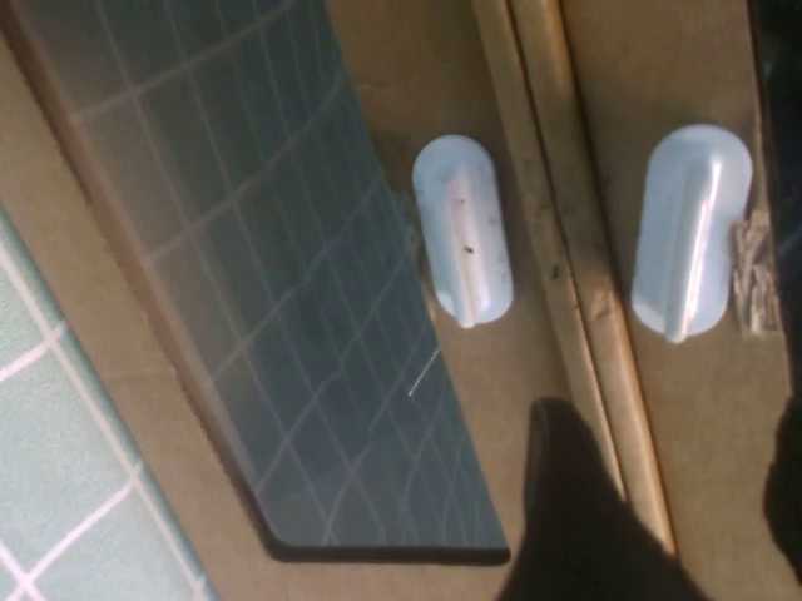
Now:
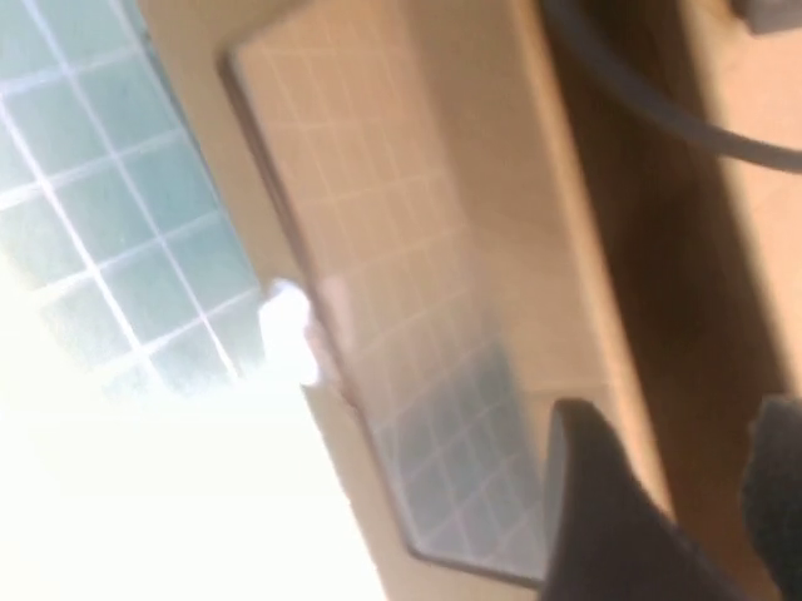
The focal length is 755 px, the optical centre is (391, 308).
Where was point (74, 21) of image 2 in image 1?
out of view
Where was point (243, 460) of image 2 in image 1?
out of view
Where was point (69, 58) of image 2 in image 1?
out of view
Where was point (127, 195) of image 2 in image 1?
out of view
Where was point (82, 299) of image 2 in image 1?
out of view
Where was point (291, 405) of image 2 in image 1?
out of view
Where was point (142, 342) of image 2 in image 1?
out of view
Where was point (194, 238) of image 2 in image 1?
out of view
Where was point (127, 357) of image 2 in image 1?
out of view
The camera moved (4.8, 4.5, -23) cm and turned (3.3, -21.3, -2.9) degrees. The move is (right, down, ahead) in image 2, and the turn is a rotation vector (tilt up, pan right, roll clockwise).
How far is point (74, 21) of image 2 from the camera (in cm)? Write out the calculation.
Same point in image 1: out of view, so can't triangulate
Depth ≈ 38.2 cm
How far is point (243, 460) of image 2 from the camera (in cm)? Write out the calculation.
Same point in image 1: out of view, so can't triangulate
Depth ≈ 42.2 cm
